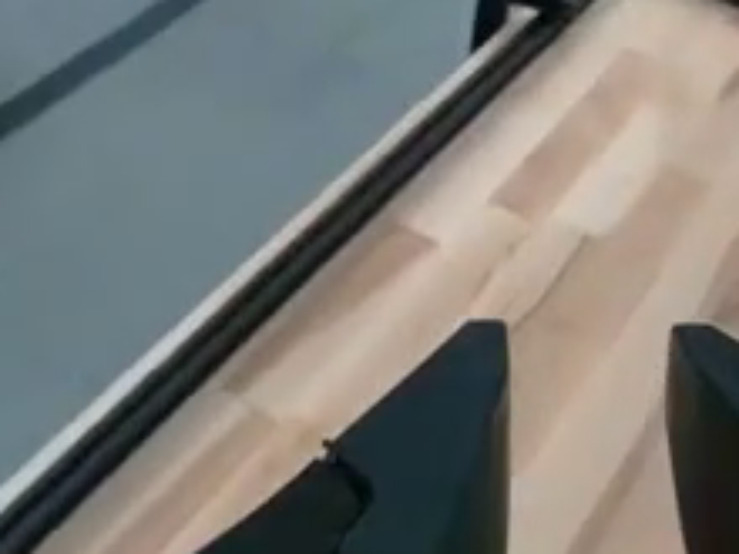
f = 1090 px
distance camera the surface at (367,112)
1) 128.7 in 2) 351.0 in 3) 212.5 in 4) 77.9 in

4

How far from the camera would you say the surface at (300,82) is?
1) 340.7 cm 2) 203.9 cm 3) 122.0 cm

2

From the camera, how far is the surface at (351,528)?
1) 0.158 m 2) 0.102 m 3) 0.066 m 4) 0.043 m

3

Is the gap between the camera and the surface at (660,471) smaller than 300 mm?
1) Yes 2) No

2

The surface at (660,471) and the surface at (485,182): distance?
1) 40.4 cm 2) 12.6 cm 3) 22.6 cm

3

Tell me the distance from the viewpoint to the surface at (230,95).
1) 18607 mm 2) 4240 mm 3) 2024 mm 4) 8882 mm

3

